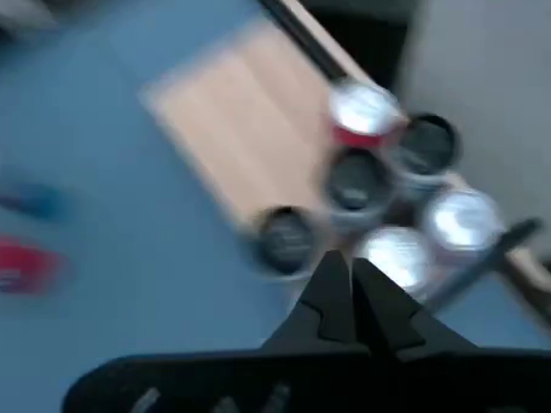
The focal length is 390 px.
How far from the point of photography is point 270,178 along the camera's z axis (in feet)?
1.624

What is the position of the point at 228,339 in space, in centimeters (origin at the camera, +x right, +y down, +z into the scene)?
(-5.5, 16.1, 48.0)

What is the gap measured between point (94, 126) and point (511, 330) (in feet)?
2.035

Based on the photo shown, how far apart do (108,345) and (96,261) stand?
10.9cm

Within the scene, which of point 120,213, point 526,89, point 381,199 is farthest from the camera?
point 526,89

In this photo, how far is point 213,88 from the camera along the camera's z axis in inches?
21.43

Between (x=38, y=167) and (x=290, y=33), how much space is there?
40.8 cm

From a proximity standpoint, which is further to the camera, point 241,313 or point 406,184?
point 241,313

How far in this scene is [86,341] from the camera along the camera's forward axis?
19.72 inches

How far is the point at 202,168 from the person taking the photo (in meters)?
0.508

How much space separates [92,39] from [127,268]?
376 millimetres

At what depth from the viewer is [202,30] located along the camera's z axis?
625mm

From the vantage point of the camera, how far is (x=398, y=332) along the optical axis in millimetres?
64

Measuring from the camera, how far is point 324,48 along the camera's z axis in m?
0.554

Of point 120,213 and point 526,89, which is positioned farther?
point 526,89

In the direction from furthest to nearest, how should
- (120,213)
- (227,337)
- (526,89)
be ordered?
(526,89) > (120,213) > (227,337)

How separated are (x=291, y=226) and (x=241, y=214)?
6.97 inches

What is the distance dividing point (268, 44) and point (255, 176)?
200 mm

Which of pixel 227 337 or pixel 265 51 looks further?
pixel 265 51

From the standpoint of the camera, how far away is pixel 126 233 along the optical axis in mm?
539

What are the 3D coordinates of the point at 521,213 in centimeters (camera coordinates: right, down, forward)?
(84.4, 2.3, 126.9)

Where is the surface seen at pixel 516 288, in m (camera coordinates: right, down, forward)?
(0.290, 0.098, 0.445)

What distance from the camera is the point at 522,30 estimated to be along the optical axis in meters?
1.487
